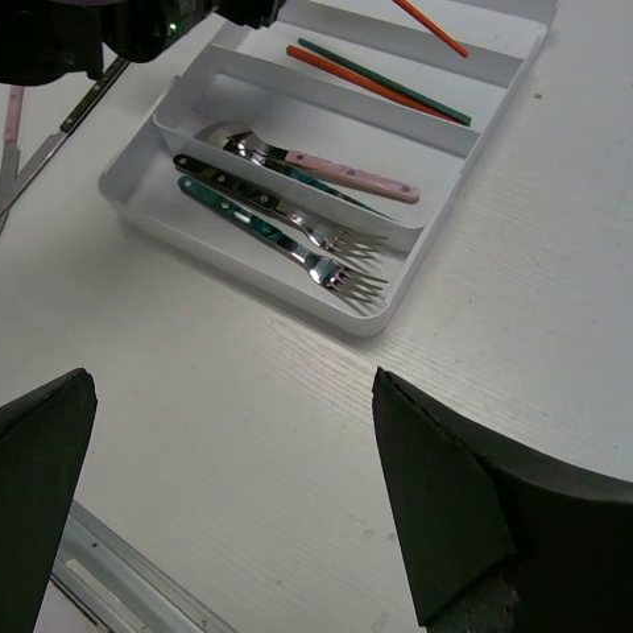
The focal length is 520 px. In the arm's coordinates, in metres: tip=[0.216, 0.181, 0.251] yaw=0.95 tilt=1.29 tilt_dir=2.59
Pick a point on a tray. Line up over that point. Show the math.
Tray: at (128, 198)
Going straight down, the gripper lands at: (316, 477)
Gap right in the picture ≈ -0.163 m
Gap up in the picture ≈ 0.247 m
Picture right, in the arm's axes = (cos(yaw), sin(yaw)) = (cos(0.95), sin(0.95)) = (0.582, 0.813)
Picture up, in the arm's axes = (-sin(yaw), cos(yaw)) = (-0.813, 0.582)
Move = gap right × picture right + gap up × picture up = -0.163 × (0.582, 0.813) + 0.247 × (-0.813, 0.582) = (-0.296, 0.011) m
Target = tip + move = (0.216, 0.181) + (-0.296, 0.011) = (-0.080, 0.192) m
Distance to move = √((-0.296)² + 0.011²) = 0.296 m
Lined up to begin with (within 0.02 m)? 0.296 ≥ 0.02, so no
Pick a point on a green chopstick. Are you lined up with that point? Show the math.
Green chopstick: at (377, 81)
Going straight down, the gripper lands at: (316, 477)
Gap right in the picture ≈ 0.069 m
Gap up in the picture ≈ 0.342 m
Picture right, in the arm's axes = (cos(yaw), sin(yaw)) = (cos(0.95), sin(0.95)) = (0.582, 0.813)
Picture up, in the arm's axes = (-sin(yaw), cos(yaw)) = (-0.813, 0.582)
Move = gap right × picture right + gap up × picture up = 0.069 × (0.582, 0.813) + 0.342 × (-0.813, 0.582) = (-0.238, 0.255) m
Target = tip + move = (0.216, 0.181) + (-0.238, 0.255) = (-0.022, 0.436) m
Distance to move = √((-0.238)² + 0.255²) = 0.349 m
Lined up (within 0.02 m)? 0.349 ≥ 0.02, so no
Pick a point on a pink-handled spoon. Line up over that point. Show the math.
Pink-handled spoon: at (334, 170)
Going straight down, the gripper lands at: (316, 477)
Gap right in the picture ≈ 0.026 m
Gap up in the picture ≈ 0.241 m
Picture right, in the arm's axes = (cos(yaw), sin(yaw)) = (cos(0.95), sin(0.95)) = (0.582, 0.813)
Picture up, in the arm's axes = (-sin(yaw), cos(yaw)) = (-0.813, 0.582)
Move = gap right × picture right + gap up × picture up = 0.026 × (0.582, 0.813) + 0.241 × (-0.813, 0.582) = (-0.181, 0.161) m
Target = tip + move = (0.216, 0.181) + (-0.181, 0.161) = (0.035, 0.342) m
Distance to move = √((-0.181)² + 0.161²) = 0.242 m
Lined up to begin with (within 0.02 m)? 0.242 ≥ 0.02, so no
